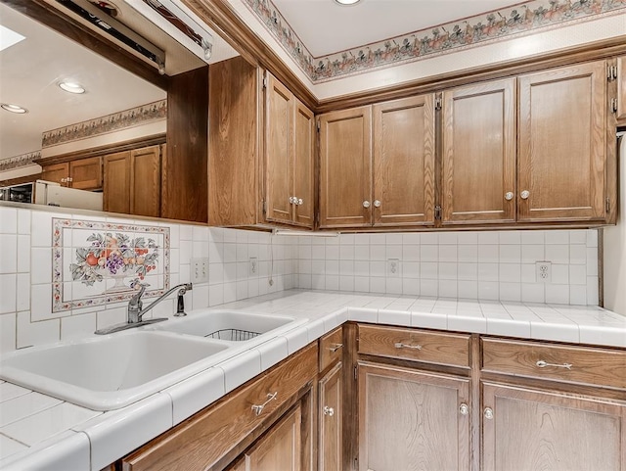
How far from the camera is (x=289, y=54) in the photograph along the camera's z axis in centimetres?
189

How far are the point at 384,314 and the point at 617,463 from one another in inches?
39.3

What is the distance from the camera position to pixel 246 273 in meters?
1.96

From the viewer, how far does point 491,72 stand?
5.66ft

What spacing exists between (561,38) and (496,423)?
182 centimetres

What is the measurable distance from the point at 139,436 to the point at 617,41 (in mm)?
2300

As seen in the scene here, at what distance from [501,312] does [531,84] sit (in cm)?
112

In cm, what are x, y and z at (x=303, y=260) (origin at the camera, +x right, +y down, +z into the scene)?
(-7, 19, 248)

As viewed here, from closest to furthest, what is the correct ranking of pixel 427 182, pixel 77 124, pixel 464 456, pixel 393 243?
1. pixel 77 124
2. pixel 464 456
3. pixel 427 182
4. pixel 393 243

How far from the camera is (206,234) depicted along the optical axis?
5.49 ft

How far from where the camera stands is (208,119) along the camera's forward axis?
169 cm

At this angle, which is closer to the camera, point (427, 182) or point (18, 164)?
point (18, 164)

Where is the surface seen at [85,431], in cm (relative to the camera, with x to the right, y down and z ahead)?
(-38, 32, 56)

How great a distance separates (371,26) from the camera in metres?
1.88

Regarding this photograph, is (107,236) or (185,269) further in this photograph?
(185,269)

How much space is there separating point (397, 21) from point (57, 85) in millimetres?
1634

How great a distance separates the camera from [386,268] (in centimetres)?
221

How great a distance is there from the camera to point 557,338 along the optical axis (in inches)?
53.0

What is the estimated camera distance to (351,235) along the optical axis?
2328 mm

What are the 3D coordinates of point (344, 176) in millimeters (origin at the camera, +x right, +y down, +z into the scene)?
(194, -357, 2051)

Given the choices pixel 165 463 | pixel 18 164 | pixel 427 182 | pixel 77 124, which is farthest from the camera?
pixel 427 182

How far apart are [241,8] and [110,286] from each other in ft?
4.19

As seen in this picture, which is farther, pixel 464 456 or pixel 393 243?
pixel 393 243
